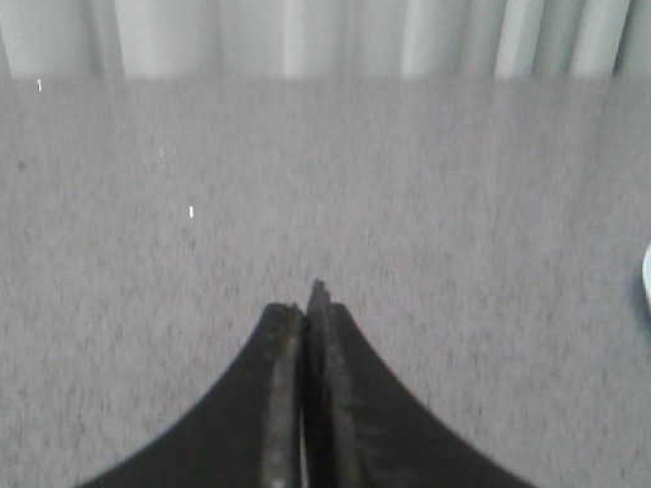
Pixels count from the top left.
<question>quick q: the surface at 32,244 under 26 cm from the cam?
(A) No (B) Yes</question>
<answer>(A)</answer>
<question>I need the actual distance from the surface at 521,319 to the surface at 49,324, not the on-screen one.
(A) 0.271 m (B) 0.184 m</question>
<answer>(A)</answer>
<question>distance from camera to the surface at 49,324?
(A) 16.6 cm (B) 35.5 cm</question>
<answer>(B)</answer>
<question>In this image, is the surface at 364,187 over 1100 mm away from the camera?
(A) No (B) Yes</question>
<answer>(A)</answer>
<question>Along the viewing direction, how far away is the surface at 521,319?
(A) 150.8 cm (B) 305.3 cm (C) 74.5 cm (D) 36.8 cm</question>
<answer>(D)</answer>
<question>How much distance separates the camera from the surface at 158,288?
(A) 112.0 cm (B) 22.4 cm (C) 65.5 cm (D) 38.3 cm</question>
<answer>(D)</answer>
